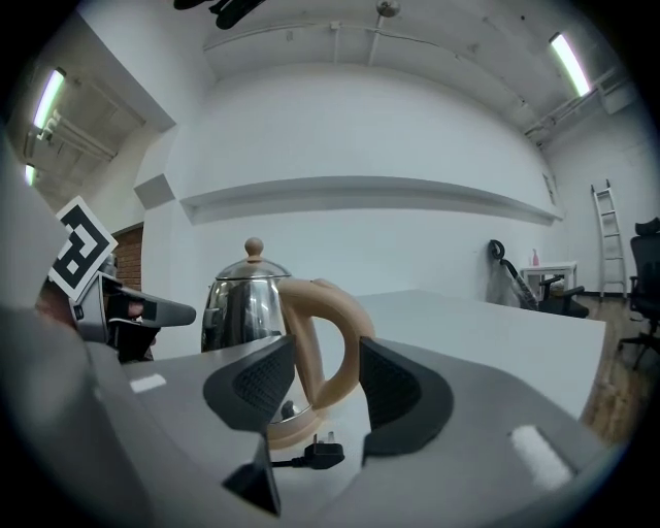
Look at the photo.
Input: Depth reading at the spot at pixel (279, 274)? Tell me briefly.
Output: The camera is separated from the spot at pixel (279, 274) by 6.6 in.
Input: What is the depth value of the spot at pixel (226, 302)? Tell me briefly.
Output: The camera is separated from the spot at pixel (226, 302) by 5.4 in.
Input: what is distance of the kettle seen at (242, 304) to the camera
Tell me briefly.
Output: Along the camera's viewing axis, the kettle seen at (242, 304) is 5.4 in out.
